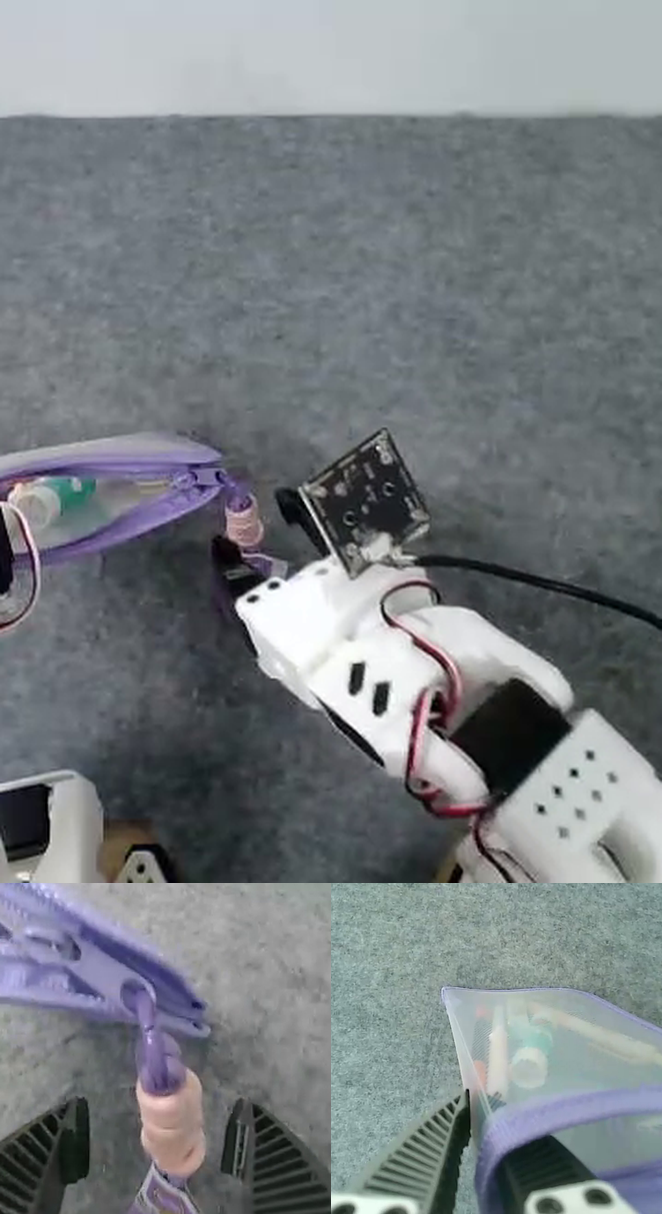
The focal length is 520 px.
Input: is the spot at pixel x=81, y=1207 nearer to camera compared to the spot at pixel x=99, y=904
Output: Yes.
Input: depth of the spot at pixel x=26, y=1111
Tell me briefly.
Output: 27.0 cm.
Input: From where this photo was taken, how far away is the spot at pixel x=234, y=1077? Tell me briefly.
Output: The camera is 27.4 cm from the spot at pixel x=234, y=1077.
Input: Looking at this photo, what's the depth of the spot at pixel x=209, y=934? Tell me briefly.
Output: It's 33.2 cm away.
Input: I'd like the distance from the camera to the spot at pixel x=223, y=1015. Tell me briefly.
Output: 29.6 cm.
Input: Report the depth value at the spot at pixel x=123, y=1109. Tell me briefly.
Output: The camera is 26.7 cm from the spot at pixel x=123, y=1109.
